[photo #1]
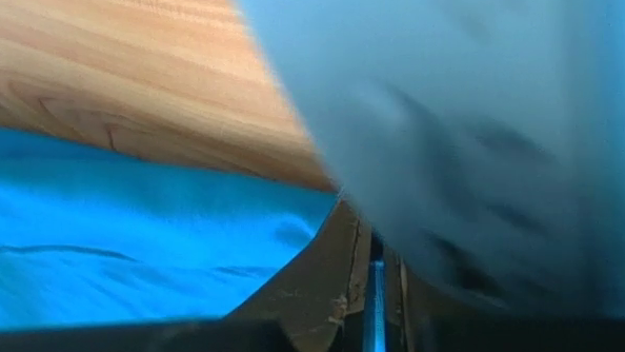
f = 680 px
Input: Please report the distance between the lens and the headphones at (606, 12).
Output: Around 10.9 centimetres.
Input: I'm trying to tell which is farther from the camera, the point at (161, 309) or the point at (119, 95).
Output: The point at (161, 309).
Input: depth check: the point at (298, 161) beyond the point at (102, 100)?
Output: No.
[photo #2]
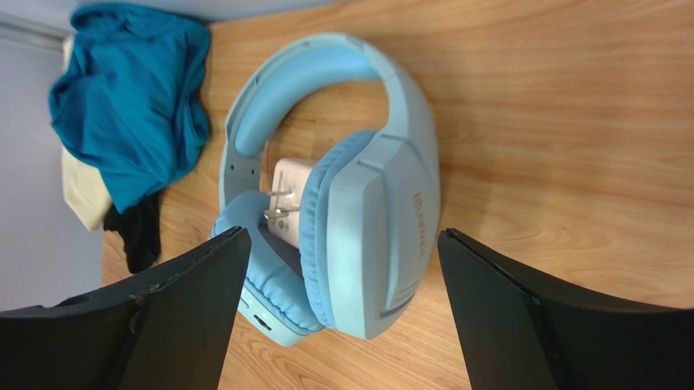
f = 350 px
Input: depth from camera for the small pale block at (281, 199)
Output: Around 25.3 centimetres.
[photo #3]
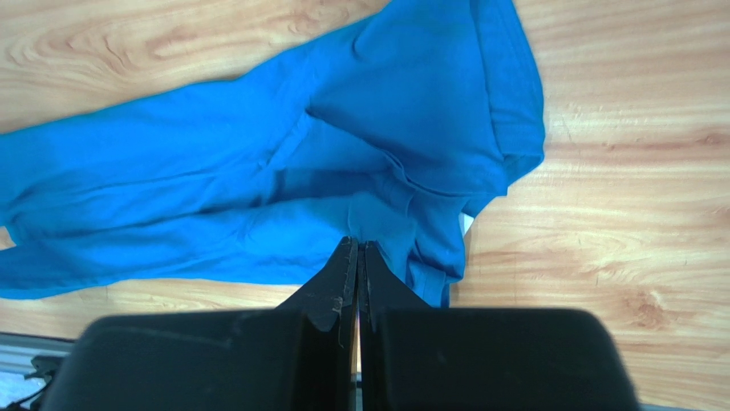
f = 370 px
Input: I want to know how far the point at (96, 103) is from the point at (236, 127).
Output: Around 14.8 centimetres.
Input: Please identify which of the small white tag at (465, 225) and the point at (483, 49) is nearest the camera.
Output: The point at (483, 49).
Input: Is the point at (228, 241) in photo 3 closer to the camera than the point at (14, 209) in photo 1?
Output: No.
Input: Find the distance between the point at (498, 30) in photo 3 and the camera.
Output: Around 23.4 centimetres.
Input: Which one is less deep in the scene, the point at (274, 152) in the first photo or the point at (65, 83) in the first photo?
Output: The point at (274, 152) in the first photo.
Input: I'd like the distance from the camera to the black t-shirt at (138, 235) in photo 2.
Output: Around 46.4 centimetres.
